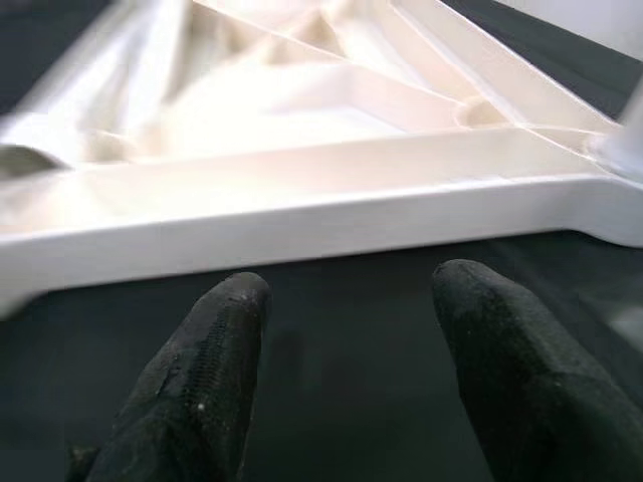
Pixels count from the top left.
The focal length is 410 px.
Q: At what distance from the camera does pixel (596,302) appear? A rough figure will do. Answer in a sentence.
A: By my estimate, pixel (596,302) is 188 millimetres from the camera.
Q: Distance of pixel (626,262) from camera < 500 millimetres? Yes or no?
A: Yes.
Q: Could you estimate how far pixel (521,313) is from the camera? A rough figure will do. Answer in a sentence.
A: Along the camera's viewing axis, pixel (521,313) is 70 millimetres out.
